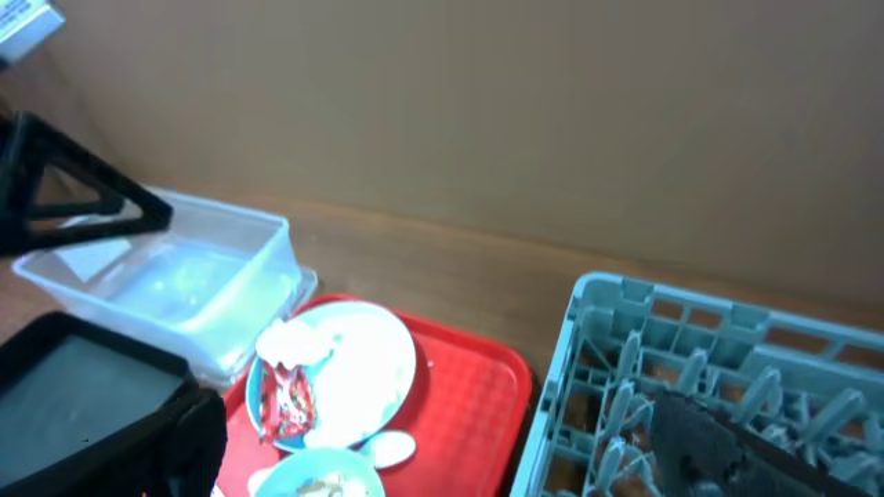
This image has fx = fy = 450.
If only the left half of the picture were blacked out, would the pale blue bowl at <308, 464> be mostly blacked out too?
Answer: Yes
Which way should the camera pan to bring the pale blue bowl at <308, 464> to the centre of the view, left or right?
Answer: Left
